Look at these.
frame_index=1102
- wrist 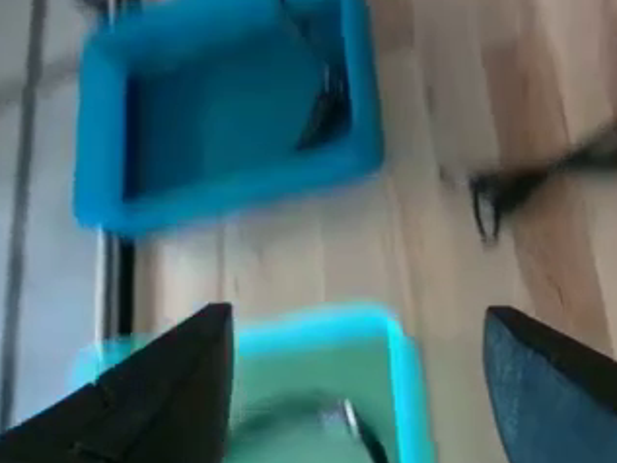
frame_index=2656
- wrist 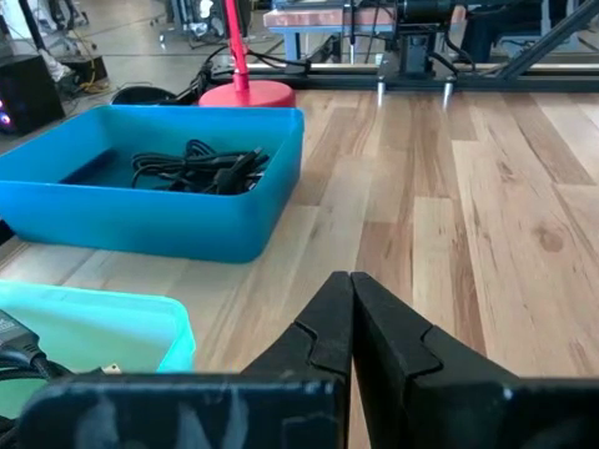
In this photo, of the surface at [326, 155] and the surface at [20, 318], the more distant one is the surface at [326, 155].
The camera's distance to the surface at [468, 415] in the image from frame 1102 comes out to 38.3 cm.
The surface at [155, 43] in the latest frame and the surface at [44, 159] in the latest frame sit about 578.9 cm from each other.
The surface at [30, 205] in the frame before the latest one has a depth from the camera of 214.8 cm.
